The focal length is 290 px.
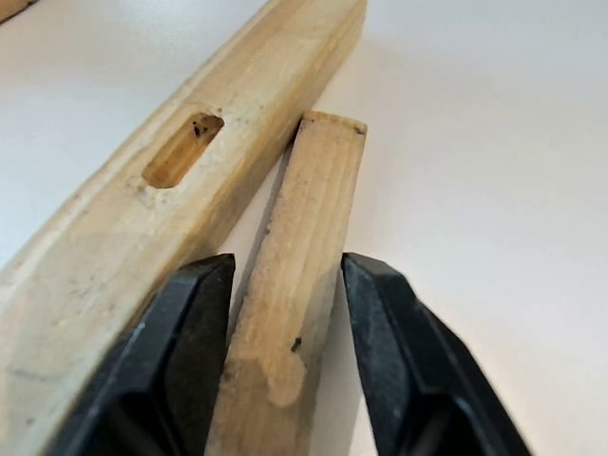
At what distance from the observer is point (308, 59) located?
0.12m

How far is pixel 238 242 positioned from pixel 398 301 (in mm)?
71

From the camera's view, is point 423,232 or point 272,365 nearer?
point 272,365

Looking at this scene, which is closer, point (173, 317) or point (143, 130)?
point (173, 317)

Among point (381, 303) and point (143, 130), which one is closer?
point (381, 303)

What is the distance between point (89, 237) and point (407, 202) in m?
0.12

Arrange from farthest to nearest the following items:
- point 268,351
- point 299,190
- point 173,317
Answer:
point 299,190
point 268,351
point 173,317

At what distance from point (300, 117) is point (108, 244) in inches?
3.82

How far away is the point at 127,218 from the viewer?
8.7cm

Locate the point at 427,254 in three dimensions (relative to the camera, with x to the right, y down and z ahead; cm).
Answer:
(5.3, 0.4, 11.8)

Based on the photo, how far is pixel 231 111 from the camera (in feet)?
0.36

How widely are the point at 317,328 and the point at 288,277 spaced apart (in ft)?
0.06

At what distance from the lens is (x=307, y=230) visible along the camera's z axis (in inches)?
4.08

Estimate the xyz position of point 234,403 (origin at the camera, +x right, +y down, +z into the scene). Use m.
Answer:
(-0.017, 0.042, 0.077)

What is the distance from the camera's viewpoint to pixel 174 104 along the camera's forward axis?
109 mm

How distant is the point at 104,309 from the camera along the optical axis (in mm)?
75

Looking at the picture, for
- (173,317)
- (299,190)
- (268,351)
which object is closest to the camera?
(173,317)

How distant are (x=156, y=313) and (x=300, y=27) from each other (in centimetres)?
14.0

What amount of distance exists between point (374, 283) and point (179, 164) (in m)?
0.08

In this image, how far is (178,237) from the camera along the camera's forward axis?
0.281ft

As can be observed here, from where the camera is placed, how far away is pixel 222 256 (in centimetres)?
9.3

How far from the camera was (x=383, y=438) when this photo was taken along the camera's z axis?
0.07 meters

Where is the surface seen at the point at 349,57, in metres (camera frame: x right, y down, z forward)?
(0.029, -0.105, 0.162)
